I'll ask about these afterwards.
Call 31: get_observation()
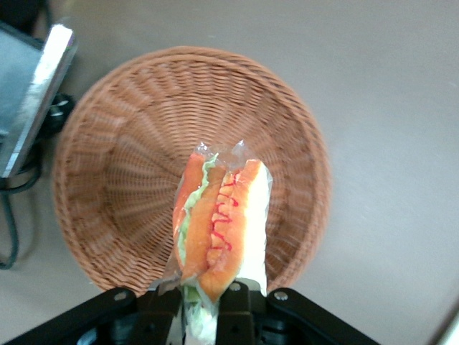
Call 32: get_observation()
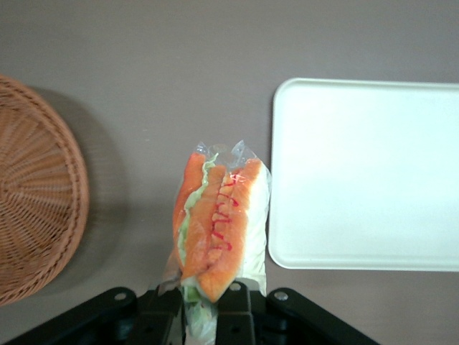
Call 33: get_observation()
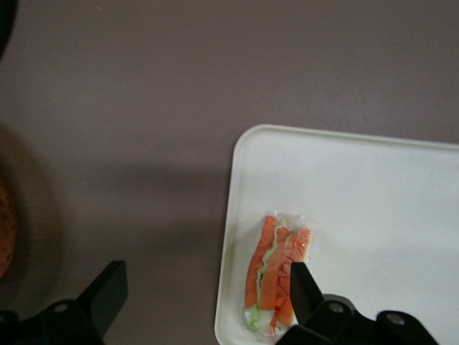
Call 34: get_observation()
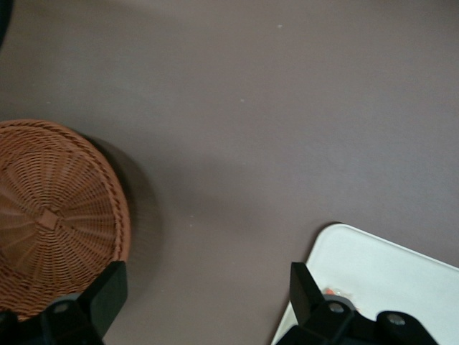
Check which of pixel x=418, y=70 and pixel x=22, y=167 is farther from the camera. Pixel x=22, y=167.
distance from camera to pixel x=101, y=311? 0.119 meters.
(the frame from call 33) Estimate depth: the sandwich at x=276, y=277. 0.252 meters.
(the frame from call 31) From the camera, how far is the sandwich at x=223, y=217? 0.136 meters.
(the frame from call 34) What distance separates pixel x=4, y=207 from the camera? 0.433 meters.
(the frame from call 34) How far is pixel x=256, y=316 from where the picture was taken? 0.415 meters.
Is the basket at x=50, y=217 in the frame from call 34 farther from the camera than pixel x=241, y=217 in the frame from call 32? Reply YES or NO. YES.
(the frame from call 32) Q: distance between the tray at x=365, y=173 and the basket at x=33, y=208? 0.462 meters.
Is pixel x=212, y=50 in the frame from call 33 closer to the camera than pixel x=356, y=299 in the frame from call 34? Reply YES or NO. YES.
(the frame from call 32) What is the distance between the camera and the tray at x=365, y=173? 0.398 meters.
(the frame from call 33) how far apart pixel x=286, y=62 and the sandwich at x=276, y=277 0.215 meters.
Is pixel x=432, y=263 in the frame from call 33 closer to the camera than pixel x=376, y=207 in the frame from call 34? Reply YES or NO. YES.
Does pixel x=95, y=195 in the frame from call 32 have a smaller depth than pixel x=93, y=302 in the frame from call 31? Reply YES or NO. NO.
